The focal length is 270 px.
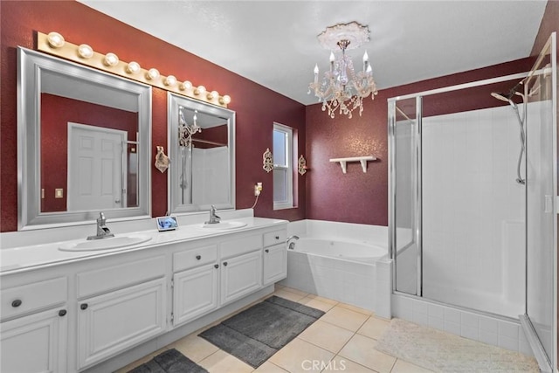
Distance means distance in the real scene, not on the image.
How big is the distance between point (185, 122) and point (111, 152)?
732 millimetres

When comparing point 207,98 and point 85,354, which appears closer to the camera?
point 85,354

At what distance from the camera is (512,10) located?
6.61ft

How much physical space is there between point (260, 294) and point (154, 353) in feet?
3.89

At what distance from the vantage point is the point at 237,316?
2518 millimetres

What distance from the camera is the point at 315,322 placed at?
95.9 inches

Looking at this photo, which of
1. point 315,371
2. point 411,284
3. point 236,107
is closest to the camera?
point 315,371

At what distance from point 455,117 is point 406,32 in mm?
1328

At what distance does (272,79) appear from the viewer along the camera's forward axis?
329cm

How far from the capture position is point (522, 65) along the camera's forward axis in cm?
277

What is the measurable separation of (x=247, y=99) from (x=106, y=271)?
240cm

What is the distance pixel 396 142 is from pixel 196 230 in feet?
6.86

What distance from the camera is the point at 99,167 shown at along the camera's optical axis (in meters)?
2.03

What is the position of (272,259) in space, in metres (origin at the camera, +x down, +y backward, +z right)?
(0.75, -2.84, -0.07)

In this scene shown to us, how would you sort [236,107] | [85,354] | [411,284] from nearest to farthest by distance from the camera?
[85,354]
[411,284]
[236,107]

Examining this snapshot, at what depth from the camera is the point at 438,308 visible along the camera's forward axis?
7.61 ft

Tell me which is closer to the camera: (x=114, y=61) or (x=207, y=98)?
(x=114, y=61)

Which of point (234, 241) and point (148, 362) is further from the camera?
point (234, 241)

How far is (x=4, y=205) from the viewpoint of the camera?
5.34 ft

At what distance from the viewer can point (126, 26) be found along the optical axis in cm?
219

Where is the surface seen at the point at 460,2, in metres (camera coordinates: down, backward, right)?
(-1.31, -1.93, 1.29)

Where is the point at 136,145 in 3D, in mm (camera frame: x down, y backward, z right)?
(-338, -2244, -1176)

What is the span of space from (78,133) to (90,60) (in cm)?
54
